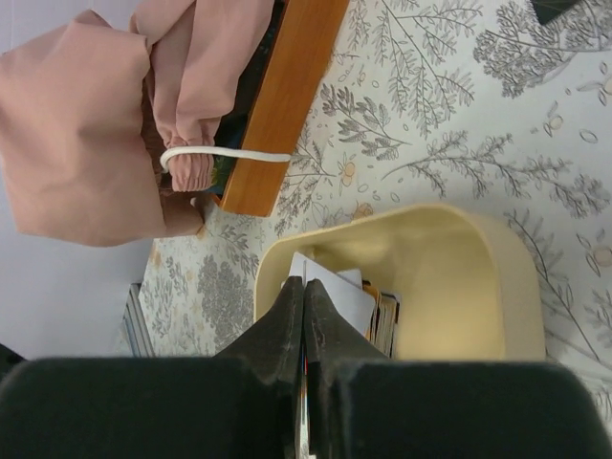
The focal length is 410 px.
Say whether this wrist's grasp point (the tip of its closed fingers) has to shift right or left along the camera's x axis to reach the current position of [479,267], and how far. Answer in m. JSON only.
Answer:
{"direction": "right", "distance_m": 0.087}

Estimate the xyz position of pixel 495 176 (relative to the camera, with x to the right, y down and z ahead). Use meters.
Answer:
(0.096, -0.027, 0.209)

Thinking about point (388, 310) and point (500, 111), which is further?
point (388, 310)

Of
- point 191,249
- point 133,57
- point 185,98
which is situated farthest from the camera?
point 191,249

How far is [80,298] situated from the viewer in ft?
2.369

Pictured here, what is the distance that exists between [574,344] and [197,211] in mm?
427

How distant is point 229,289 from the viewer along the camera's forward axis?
1.424 feet

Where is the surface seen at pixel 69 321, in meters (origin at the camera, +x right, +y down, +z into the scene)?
(-0.423, 0.165, 0.734)

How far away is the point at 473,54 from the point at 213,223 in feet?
1.099

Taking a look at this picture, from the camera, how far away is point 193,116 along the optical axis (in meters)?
0.281

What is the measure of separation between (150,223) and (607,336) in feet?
1.065

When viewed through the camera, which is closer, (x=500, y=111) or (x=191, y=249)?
(x=500, y=111)

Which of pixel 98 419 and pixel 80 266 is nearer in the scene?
pixel 98 419

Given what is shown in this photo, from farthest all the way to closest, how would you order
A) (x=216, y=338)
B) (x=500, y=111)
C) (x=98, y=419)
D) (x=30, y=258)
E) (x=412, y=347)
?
(x=30, y=258) → (x=216, y=338) → (x=412, y=347) → (x=500, y=111) → (x=98, y=419)

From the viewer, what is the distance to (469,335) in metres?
0.206

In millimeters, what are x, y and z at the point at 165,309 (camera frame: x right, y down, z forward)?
(-200, 114, 588)

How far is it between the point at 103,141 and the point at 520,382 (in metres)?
0.301

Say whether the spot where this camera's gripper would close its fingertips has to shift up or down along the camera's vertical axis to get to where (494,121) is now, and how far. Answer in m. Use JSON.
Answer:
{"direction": "up", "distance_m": 0.075}

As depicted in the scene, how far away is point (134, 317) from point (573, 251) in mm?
701

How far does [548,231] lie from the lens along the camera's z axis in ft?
0.609

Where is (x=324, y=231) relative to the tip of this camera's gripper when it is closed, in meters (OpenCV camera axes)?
(0.011, -0.019, 0.097)

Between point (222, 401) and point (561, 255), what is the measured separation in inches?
7.48

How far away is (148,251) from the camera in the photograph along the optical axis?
2.401ft

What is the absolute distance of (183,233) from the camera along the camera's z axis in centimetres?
50.0

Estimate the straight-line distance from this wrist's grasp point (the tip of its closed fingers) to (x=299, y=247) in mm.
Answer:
135

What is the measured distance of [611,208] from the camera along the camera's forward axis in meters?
0.167

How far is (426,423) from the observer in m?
0.030
